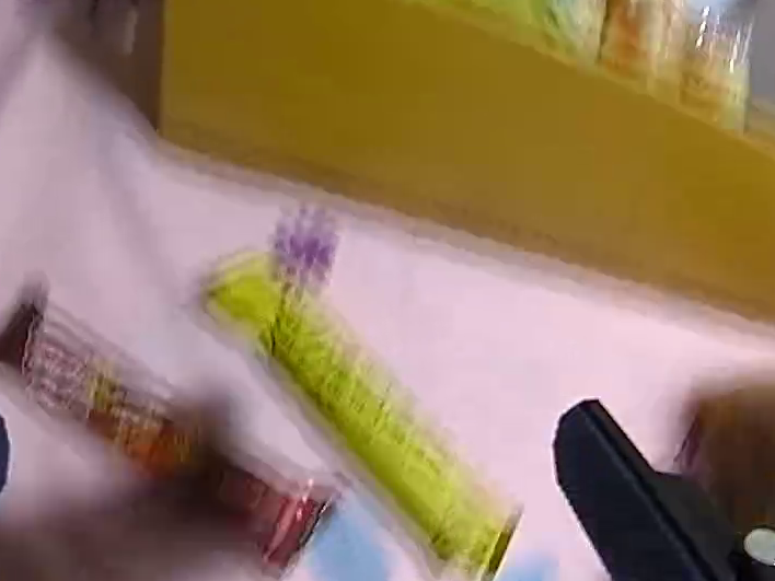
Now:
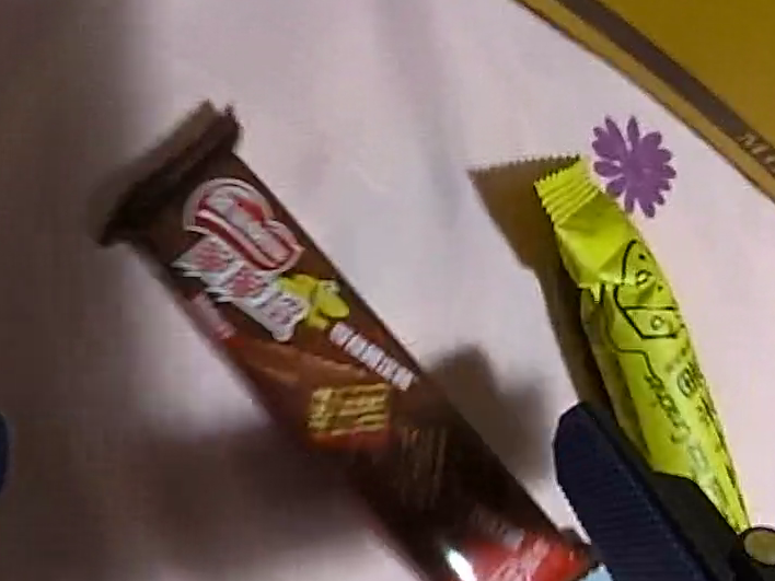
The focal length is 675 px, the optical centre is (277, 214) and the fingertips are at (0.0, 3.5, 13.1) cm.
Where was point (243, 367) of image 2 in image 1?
[88, 427]
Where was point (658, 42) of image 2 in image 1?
[313, 160]
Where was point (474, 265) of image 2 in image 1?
[193, 342]
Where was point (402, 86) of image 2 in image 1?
[132, 248]
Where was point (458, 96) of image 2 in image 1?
[166, 244]
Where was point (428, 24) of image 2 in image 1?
[140, 207]
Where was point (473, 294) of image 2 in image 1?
[200, 358]
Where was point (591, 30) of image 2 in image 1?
[251, 174]
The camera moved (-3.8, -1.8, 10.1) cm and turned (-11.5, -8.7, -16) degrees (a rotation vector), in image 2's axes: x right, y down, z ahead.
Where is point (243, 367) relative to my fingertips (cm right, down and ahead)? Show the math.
In image 1: (88, 427)
Lens distortion: too large to triangulate
Estimated depth ≈ 11.8 cm
Right of the camera = (x - centre x) · depth / focal length = (243 - 277) · 11.8 / 675 = -0.6 cm
Down from the camera = (y - centre y) · depth / focal length = (367 - 214) · 11.8 / 675 = 2.7 cm
Offset = (right, down, depth) - fingertips = (-0.6, 2.7, 11.8) - (0.0, 3.5, 13.1) = (-0.6, -0.8, -1.3) cm
Between the fingers? maybe
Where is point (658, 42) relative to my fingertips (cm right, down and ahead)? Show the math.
In image 1: (313, 160)
Lens distortion: too large to triangulate
Estimated depth ≈ 13.9 cm
Right of the camera ≈ 9.1 cm
Down from the camera ≈ -4.1 cm
Offset = (right, down, depth) - fingertips = (9.1, -4.1, 13.9) - (0.0, 3.5, 13.1) = (9.1, -7.6, 0.8) cm
Between the fingers? no
